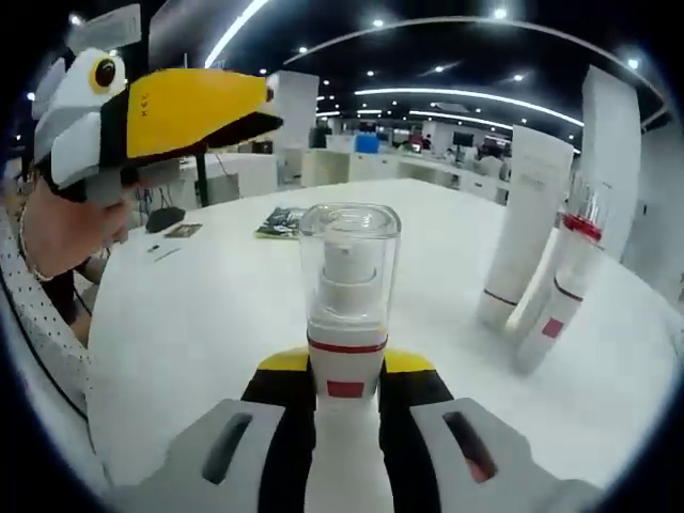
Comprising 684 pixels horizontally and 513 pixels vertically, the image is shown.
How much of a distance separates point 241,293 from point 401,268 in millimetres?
207

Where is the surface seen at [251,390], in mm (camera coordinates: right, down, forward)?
(-36, 52, 69)

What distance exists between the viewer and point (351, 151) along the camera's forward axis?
116.59 inches

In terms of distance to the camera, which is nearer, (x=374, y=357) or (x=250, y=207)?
(x=374, y=357)

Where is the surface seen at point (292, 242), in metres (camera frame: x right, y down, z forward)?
(-0.082, -0.015, 0.340)

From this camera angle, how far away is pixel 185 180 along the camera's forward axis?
1.384 metres

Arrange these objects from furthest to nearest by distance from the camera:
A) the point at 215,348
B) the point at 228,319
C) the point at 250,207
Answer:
the point at 250,207, the point at 228,319, the point at 215,348

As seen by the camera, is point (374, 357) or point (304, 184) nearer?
point (374, 357)

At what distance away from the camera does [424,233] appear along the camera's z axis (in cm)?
42.3

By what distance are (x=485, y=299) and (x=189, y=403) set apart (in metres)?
0.263

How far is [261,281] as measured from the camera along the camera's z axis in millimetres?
250

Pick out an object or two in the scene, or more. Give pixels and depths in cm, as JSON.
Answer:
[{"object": "worktop", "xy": [215, 310], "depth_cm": 19.6}, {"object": "tall white tube", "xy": [524, 229], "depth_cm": 13.9}, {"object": "white bottle", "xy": [347, 321], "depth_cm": 7.6}]

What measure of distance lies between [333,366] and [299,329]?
121 millimetres

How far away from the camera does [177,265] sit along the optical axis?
24.9 cm

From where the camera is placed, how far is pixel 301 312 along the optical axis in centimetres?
21.4

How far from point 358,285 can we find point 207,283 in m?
0.227

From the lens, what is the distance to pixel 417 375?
8.1 centimetres

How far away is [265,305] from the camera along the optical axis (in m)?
0.217
